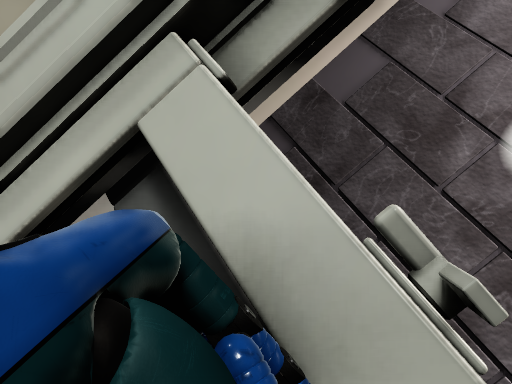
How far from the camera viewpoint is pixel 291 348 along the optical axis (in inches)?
6.34

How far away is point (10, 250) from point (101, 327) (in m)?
0.02

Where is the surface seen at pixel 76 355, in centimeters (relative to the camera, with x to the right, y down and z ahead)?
(-2.9, 2.6, 6.7)

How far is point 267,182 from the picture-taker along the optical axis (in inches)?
7.46

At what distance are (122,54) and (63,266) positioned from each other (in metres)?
0.21

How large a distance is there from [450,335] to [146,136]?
0.17 metres

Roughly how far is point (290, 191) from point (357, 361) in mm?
73

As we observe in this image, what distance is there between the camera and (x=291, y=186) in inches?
7.24

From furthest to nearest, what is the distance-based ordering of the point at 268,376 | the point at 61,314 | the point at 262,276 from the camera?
the point at 262,276 > the point at 268,376 > the point at 61,314

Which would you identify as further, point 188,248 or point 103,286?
point 188,248

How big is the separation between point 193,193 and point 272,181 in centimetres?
4.2

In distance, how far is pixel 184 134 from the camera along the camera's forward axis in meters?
0.22

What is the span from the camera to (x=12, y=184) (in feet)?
0.86

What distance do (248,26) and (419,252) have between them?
0.19 meters

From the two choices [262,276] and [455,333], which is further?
[262,276]

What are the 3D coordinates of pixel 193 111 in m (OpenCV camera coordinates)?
(-0.033, -0.043, 0.222)

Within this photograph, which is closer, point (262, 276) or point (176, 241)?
point (176, 241)

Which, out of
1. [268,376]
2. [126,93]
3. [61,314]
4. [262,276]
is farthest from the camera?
[126,93]

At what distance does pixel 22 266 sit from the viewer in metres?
0.07

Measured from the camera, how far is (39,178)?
25.5 cm

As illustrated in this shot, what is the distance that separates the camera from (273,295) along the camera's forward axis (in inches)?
6.73

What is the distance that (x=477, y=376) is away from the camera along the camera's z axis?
0.445 feet

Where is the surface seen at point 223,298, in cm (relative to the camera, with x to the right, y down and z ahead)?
(-1.1, 3.6, 14.1)
